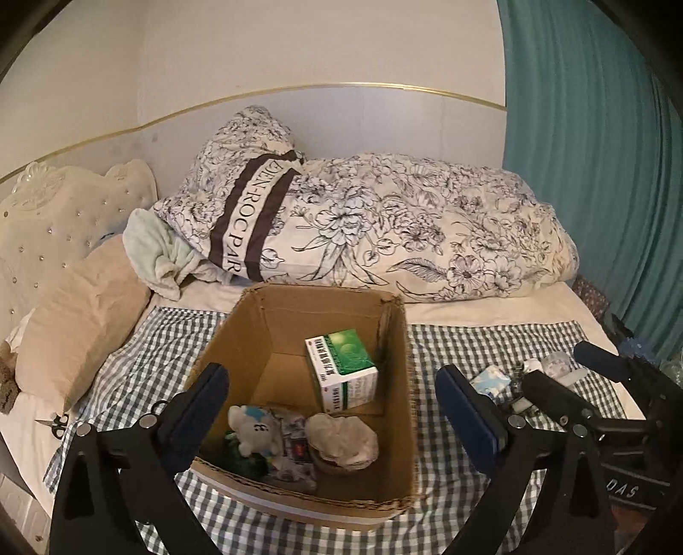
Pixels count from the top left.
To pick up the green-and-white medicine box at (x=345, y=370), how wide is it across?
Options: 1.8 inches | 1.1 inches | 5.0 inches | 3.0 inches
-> 3.0 inches
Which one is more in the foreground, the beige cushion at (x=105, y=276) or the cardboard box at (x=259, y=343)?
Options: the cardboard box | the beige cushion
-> the cardboard box
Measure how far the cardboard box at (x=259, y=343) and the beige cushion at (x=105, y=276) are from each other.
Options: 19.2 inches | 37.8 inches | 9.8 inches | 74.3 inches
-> 19.2 inches
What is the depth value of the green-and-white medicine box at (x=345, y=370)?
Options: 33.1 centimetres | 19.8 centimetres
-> 33.1 centimetres
